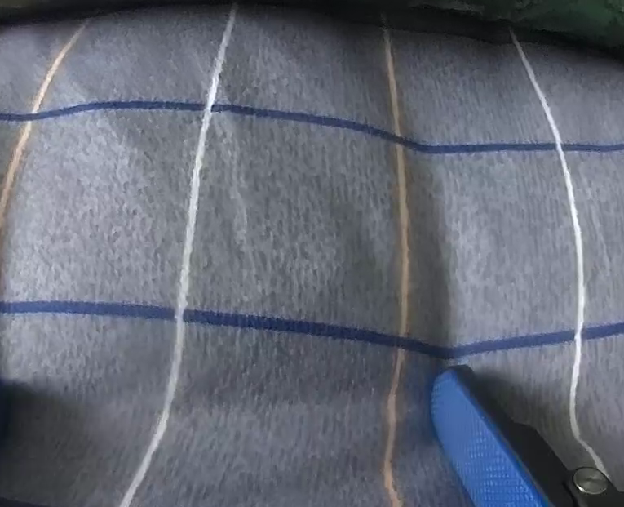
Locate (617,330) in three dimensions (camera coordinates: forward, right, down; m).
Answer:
(0.103, 0.073, 0.018)

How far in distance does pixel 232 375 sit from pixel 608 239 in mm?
97

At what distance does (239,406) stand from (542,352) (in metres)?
0.067

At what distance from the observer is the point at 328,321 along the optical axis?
10.0cm

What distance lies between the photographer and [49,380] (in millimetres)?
90

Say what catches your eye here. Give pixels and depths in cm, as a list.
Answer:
- large grey cloth [222,224]: 10.2 cm

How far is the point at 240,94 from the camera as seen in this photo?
118mm

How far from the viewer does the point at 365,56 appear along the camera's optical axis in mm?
131

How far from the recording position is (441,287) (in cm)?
10.9

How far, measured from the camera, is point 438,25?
145 mm

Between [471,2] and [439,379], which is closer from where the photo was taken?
[439,379]

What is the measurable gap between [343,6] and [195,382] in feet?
0.381

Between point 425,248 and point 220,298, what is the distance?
0.046 metres

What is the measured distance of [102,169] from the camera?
0.103 metres

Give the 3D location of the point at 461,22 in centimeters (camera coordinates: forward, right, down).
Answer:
(14.8, 5.2, -7.4)

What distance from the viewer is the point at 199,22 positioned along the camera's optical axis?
5.19 inches

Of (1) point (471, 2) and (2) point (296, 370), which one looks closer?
(2) point (296, 370)
